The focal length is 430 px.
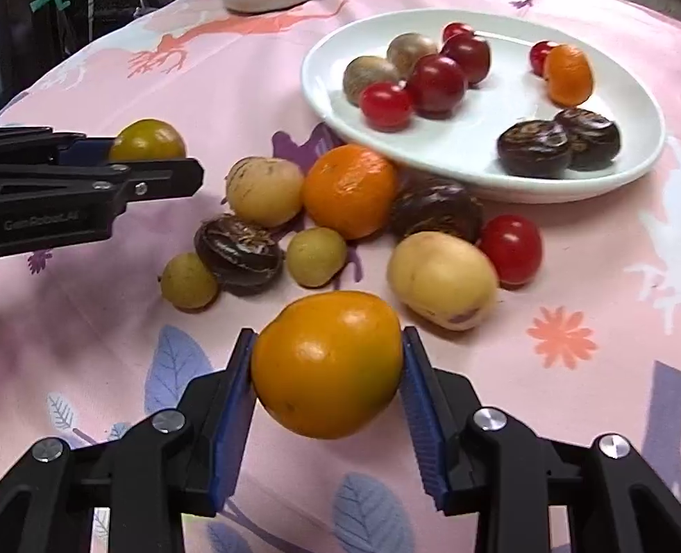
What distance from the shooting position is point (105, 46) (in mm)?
412

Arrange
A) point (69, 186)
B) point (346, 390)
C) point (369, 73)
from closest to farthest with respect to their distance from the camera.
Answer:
point (346, 390), point (69, 186), point (369, 73)

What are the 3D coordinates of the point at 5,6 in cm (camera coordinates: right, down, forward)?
(-142.4, -109.0, 109.9)

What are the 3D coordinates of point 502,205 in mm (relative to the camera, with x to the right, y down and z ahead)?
(89, -37, 220)

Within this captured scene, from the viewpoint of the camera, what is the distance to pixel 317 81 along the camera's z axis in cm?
26.4

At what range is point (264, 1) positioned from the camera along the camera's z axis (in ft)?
1.378

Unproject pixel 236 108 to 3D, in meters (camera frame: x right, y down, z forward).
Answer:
(-0.080, -0.127, 0.301)

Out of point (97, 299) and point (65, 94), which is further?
point (65, 94)

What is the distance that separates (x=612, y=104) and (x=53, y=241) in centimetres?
35.0

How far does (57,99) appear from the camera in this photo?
0.348 metres

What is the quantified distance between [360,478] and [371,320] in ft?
0.251

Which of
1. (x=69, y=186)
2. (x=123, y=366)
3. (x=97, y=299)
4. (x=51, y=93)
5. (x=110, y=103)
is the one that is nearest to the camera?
(x=69, y=186)

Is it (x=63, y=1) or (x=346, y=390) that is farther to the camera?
(x=63, y=1)

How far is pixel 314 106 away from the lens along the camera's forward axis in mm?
227

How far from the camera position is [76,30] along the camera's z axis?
4.237 ft

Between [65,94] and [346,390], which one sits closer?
[346,390]

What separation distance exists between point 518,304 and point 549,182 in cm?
5.7

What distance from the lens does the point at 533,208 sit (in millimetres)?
217

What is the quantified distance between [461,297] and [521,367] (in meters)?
0.047

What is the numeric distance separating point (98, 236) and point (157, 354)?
74 millimetres

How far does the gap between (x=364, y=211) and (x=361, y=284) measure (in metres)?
0.034

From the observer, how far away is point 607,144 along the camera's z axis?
8.06 inches

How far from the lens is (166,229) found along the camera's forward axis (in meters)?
0.232
